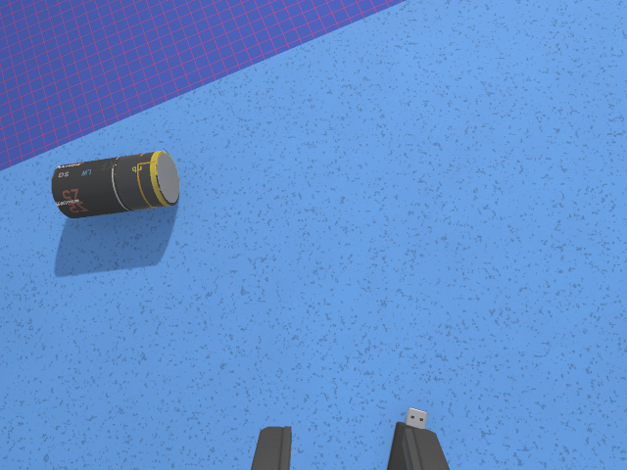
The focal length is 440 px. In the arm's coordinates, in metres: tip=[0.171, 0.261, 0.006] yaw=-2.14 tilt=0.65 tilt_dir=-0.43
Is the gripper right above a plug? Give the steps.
Plug: pixel (396, 450)
Going straight down, the gripper lands at: (352, 403)
Offset right in the image ≈ 0.017 m
Offset up in the image ≈ -0.018 m
Image right, in the arm's axes = (cos(yaw), sin(yaw)) = (cos(-2.14), sin(-2.14)) = (-0.539, -0.842)
Image up, in the arm's axes = (-sin(yaw), cos(yaw)) = (0.842, -0.539)
Move = offset right × image right + offset up × image up = 0.017 × (-0.539, -0.842) + (-0.018) × (0.842, -0.539) = (-0.024, -0.005) m
Goal = tip + move = (0.171, 0.261) + (-0.024, -0.005) = (0.147, 0.256) m
Distance to move = √((-0.024)² + (-0.005)²) = 0.025 m
Lined up (within 0.02 m)? 0.025 ≥ 0.02, so no
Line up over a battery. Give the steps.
Battery: pixel (116, 185)
Going straight down, the gripper lands at: (352, 403)
Offset right in the image ≈ -0.104 m
Offset up in the image ≈ 0.092 m
Image right, in the arm's axes = (cos(yaw), sin(yaw)) = (cos(-2.14), sin(-2.14)) = (-0.539, -0.842)
Image up, in the arm's axes = (-sin(yaw), cos(yaw)) = (0.842, -0.539)
Move = offset right × image right + offset up × image up = -0.104 × (-0.539, -0.842) + 0.092 × (0.842, -0.539) = (0.134, 0.038) m
Goal = tip + move = (0.171, 0.261) + (0.134, 0.038) = (0.305, 0.299) m
Distance to move = √(0.134² + 0.038²) = 0.139 m
Already lined up (within 0.02 m)? 0.139 ≥ 0.02, so no
